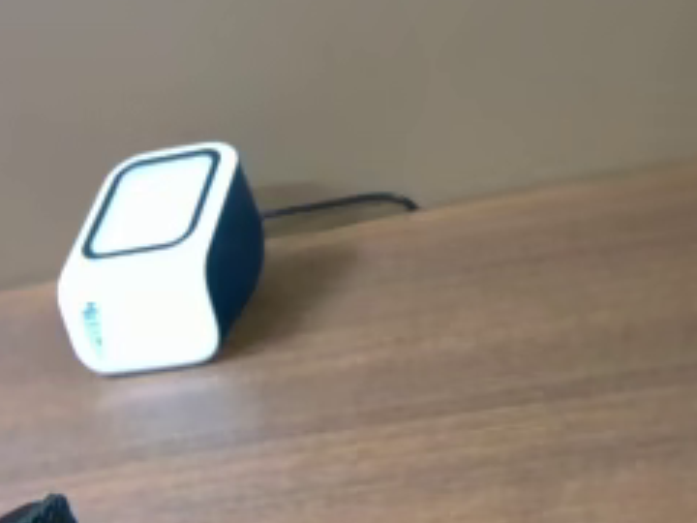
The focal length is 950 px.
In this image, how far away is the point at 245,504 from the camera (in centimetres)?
43.1

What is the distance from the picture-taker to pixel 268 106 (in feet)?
2.107

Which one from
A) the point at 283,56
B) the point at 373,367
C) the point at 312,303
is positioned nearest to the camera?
the point at 373,367

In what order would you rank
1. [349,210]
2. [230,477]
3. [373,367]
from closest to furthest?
[230,477] < [373,367] < [349,210]

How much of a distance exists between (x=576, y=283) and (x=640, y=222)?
0.072 meters

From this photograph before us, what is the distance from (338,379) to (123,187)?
0.199 metres

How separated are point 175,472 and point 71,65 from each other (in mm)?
311

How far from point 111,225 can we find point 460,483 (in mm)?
284

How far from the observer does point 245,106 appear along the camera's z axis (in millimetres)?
646

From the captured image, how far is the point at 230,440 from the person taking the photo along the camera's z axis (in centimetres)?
47.9

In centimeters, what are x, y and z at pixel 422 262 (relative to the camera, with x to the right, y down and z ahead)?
(4.7, 0.1, 58.5)

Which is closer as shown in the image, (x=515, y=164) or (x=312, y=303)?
(x=312, y=303)

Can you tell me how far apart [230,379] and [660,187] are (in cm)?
28.3

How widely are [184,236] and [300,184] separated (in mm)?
137

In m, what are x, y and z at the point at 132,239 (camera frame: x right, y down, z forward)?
(-0.118, -0.013, 0.563)

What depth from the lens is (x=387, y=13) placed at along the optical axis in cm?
59.2

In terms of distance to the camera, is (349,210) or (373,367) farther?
(349,210)

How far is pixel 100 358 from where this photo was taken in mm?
566

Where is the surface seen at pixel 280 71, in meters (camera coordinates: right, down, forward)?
(-0.042, -0.124, 0.628)

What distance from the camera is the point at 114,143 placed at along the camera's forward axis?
2.228ft

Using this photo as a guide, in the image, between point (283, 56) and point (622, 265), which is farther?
point (283, 56)

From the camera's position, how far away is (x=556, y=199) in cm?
60.3

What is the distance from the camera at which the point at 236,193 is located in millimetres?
581
